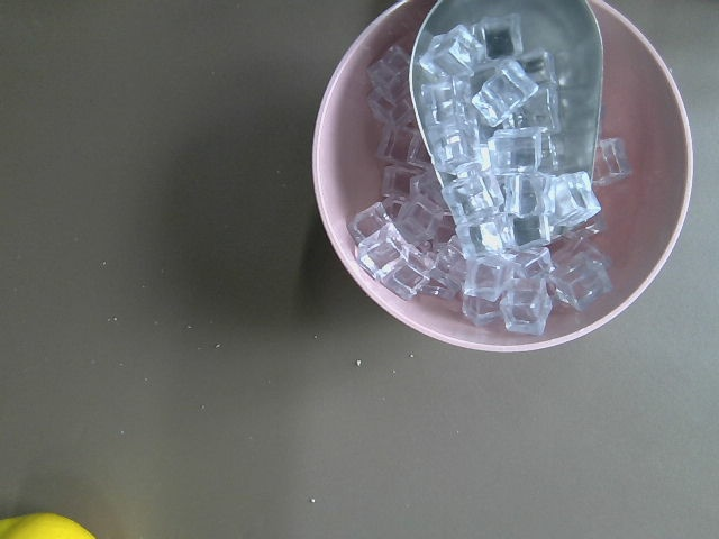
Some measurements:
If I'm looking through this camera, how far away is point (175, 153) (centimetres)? It's 36.2 cm away.
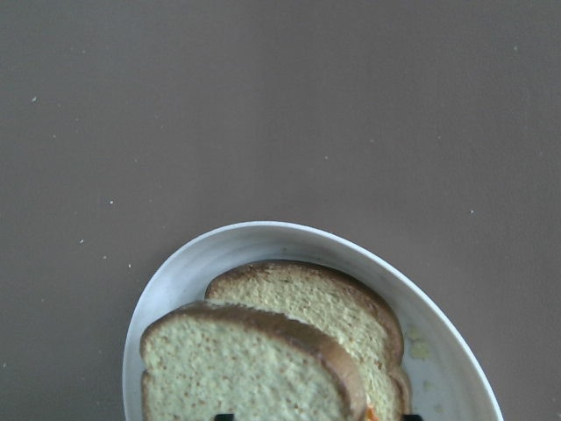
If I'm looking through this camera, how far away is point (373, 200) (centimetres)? It's 19.5 cm away.
